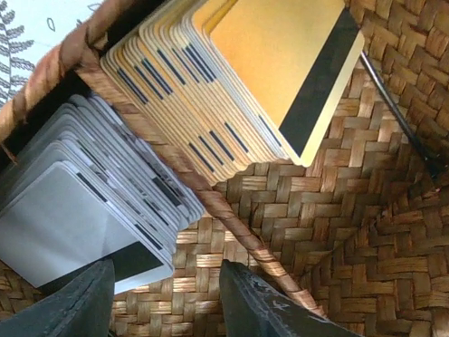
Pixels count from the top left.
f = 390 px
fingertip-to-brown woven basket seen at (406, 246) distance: 0.11 meters.
